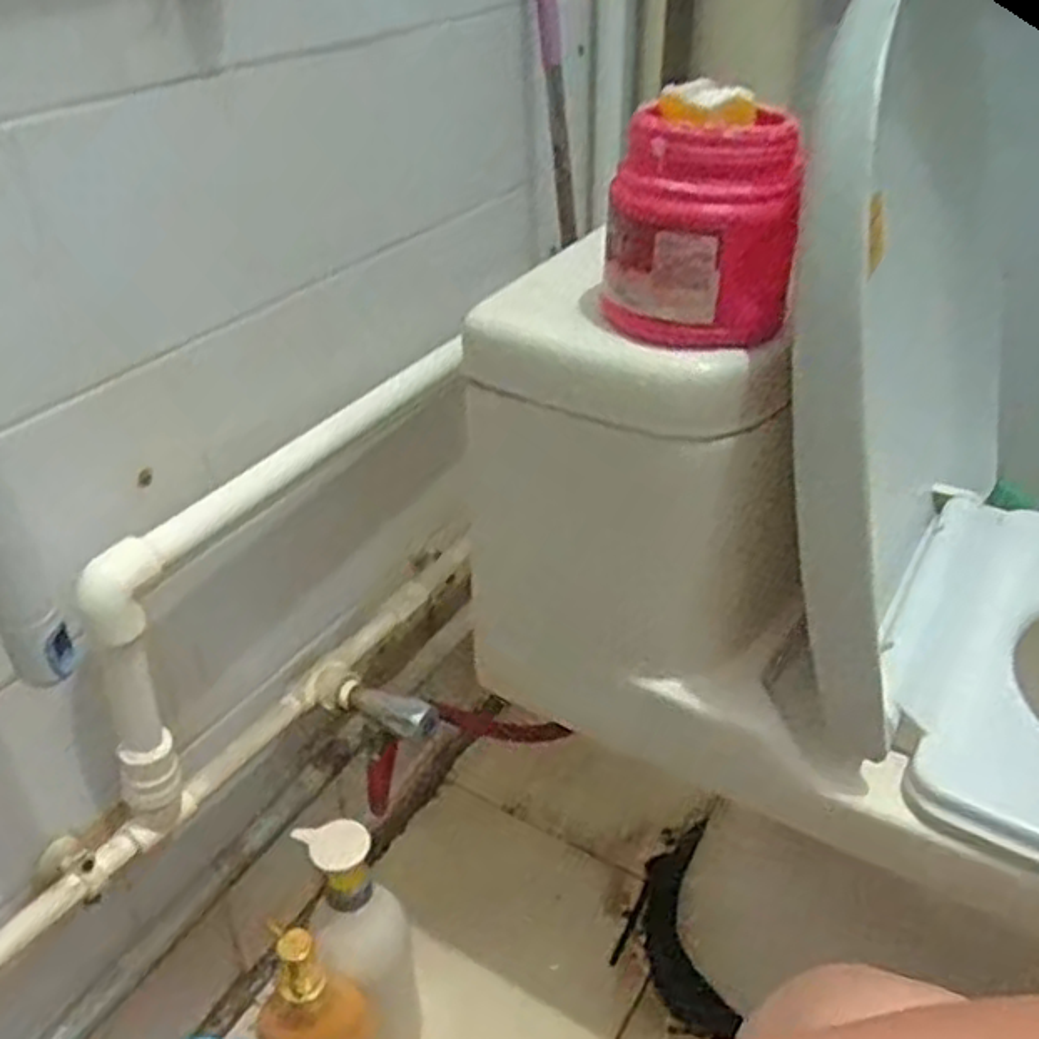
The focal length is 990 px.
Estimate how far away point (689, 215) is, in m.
0.473
